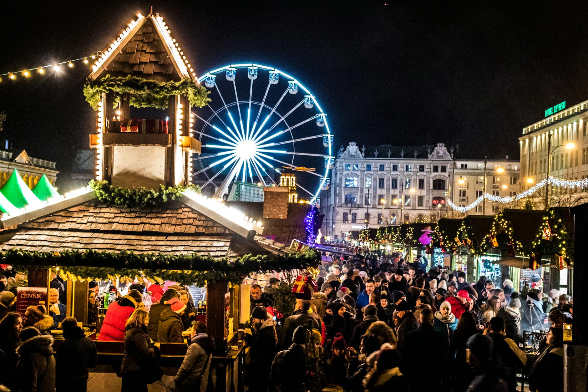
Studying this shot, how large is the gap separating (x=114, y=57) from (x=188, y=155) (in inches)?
73.8

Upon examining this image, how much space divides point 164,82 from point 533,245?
28.1 ft

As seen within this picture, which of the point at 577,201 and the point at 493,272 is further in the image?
the point at 577,201

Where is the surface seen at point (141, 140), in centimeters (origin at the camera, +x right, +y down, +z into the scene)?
(-226, -82, 837)

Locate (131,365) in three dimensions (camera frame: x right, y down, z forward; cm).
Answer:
(-182, 190, 629)

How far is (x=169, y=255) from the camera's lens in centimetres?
709

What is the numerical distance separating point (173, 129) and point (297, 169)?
14.6m

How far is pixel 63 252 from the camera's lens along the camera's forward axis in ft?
23.8

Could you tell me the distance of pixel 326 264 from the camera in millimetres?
27094

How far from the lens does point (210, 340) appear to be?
6.45m

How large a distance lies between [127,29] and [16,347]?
4.83 metres

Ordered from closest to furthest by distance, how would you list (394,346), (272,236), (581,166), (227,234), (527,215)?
(394,346), (227,234), (527,215), (272,236), (581,166)

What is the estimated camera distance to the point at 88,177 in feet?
230

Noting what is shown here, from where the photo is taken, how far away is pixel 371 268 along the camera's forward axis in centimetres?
2188

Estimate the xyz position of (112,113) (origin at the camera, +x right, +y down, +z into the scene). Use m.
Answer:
(-2.79, -1.27, 8.65)

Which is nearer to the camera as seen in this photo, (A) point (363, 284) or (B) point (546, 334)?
(B) point (546, 334)

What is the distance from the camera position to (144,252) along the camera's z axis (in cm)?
731

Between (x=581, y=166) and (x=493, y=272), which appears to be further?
(x=581, y=166)

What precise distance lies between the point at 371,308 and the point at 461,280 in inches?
351

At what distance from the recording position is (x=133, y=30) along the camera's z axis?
856cm

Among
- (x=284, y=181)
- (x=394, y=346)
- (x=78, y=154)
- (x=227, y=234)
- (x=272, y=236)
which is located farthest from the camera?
(x=78, y=154)

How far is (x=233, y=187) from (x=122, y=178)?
69.6 feet

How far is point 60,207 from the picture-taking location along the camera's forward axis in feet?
26.8
